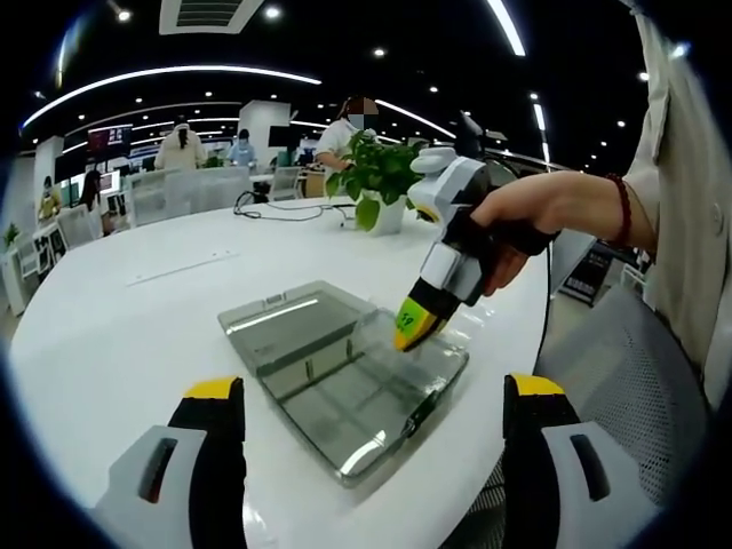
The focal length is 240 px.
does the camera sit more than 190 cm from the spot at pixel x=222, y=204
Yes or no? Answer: no
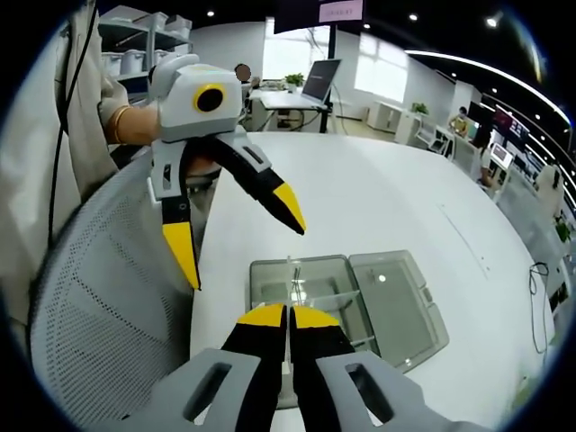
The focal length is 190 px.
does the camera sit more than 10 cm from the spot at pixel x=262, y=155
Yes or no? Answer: yes
